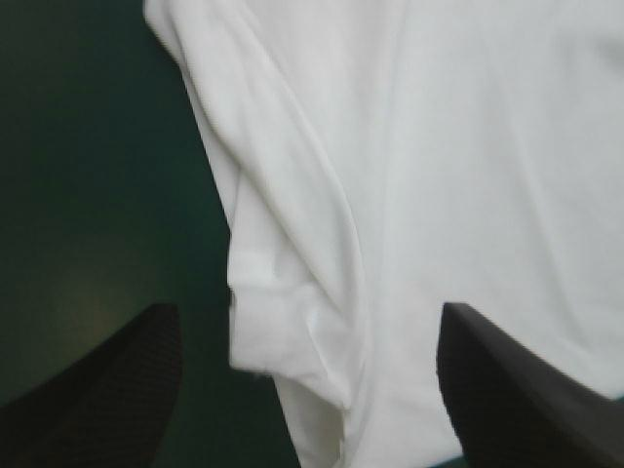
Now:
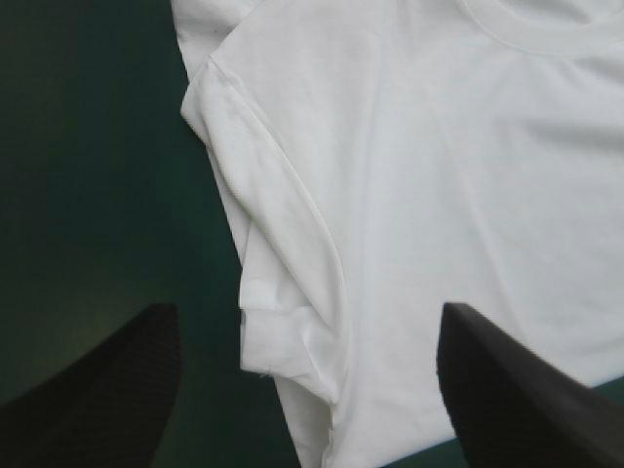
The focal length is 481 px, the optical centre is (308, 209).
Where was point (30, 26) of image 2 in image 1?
out of view
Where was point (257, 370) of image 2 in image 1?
[252, 368]
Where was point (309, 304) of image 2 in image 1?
[314, 280]
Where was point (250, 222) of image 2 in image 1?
[239, 173]
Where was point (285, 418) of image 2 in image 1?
[281, 421]
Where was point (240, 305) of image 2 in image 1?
[229, 282]
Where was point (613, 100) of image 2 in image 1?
out of view
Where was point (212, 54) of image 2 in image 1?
out of view
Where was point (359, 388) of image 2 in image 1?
[376, 385]
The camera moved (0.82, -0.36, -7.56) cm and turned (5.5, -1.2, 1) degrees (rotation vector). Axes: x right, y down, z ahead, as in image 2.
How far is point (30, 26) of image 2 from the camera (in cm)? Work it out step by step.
Match in image 1: out of view, so can't triangulate
Estimated depth ≈ 32.3 cm
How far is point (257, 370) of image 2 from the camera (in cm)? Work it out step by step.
Match in image 1: (252, 368)
Lens distortion: small
Corrected for the turn = (252, 368) rotated by (-5.5, 1.2, -1) degrees = (264, 422)
Shift in y = 422 − 370 = 52 px
Pixels from centre = 422 − 209 = 213 px
Depth = (focal length × move down − pixels from centre × move ahead) / shift = (481 × (-0.36) − 213 × (-7.56)) / 52 = (-173.16 − (-1610.28)) / 52 = 1437.12 / 52 = 27.6 cm
